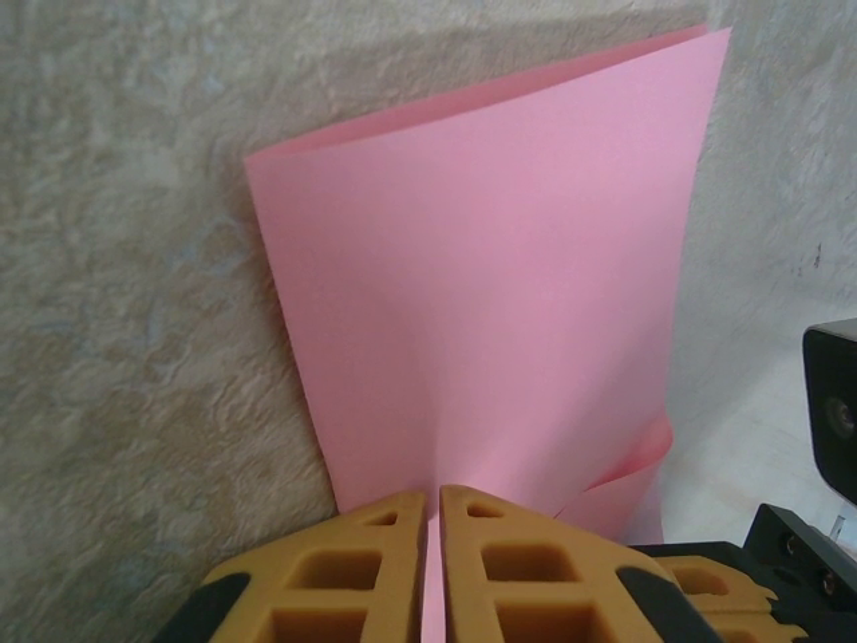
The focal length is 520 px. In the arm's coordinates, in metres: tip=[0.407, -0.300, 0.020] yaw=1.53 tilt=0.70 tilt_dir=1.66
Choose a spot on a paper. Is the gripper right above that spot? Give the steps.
Paper: pixel (496, 268)
Spot straight below the gripper: (426, 507)
Error right in the image ≈ 0.012 m
Error up in the image ≈ 0.043 m
Image right, in the arm's axes = (cos(yaw), sin(yaw)) = (cos(1.53), sin(1.53)) = (0.041, 0.999)
Image up, in the arm's axes = (-sin(yaw), cos(yaw)) = (-0.999, 0.041)
Move = error right × image right + error up × image up = 0.012 × (0.041, 0.999) + 0.043 × (-0.999, 0.041) = (-0.042, 0.014) m
New position = tip + move = (0.407, -0.300) + (-0.042, 0.014) = (0.365, -0.286) m
Length of the move = √((-0.042)² + 0.014²) = 0.044 m
Lined up (within 0.02 m)? 0.044 ≥ 0.02, so no
